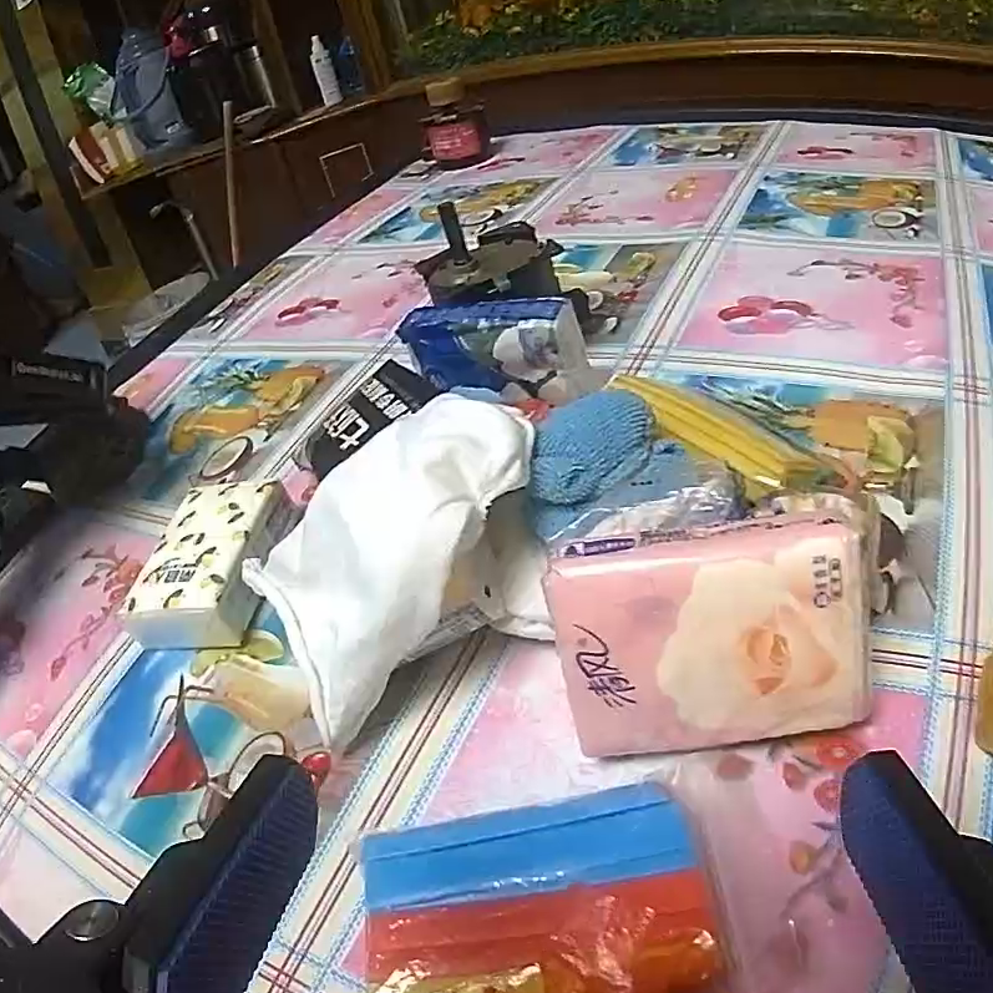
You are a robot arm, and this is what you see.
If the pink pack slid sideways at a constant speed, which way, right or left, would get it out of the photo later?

Left

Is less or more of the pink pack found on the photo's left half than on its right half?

Less

